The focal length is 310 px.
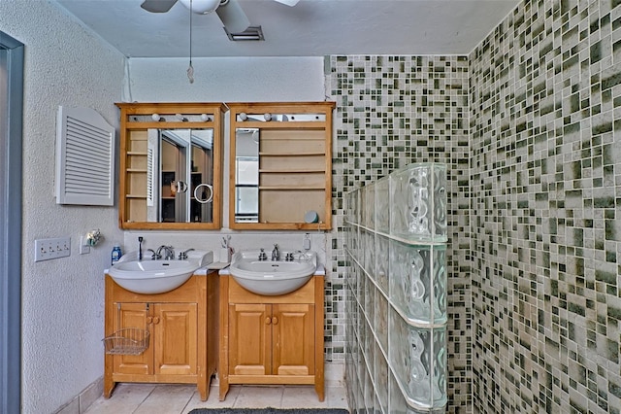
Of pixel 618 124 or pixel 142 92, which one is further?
pixel 142 92

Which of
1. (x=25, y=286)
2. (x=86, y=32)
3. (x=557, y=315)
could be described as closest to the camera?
(x=557, y=315)

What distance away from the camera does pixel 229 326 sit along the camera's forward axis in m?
2.06

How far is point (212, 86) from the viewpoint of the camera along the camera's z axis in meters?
2.46

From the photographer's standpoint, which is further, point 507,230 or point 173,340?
point 173,340

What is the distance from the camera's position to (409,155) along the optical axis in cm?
235

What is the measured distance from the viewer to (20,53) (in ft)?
5.25

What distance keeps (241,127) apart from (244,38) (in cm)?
62

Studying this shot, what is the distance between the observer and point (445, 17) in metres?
1.88

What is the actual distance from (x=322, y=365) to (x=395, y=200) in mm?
1528

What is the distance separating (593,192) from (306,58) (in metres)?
2.01

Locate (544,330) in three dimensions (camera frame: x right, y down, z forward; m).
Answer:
(1.09, 0.58, 1.43)

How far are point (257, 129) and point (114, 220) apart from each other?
4.24 ft

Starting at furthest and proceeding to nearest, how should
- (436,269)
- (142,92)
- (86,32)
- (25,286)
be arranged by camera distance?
1. (142,92)
2. (86,32)
3. (25,286)
4. (436,269)

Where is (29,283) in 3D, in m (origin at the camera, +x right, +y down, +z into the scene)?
(-1.51, 0.41, 1.65)

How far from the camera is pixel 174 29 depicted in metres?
2.02

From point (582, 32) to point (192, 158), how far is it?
237cm

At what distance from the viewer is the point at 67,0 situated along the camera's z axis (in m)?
1.77

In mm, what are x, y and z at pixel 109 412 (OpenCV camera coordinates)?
(-1290, 1315, 1972)

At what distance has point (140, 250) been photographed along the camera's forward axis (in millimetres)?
2414

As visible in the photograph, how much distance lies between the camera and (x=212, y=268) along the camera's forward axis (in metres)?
2.13

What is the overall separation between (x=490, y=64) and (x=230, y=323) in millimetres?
2392

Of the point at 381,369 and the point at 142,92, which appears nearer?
the point at 381,369
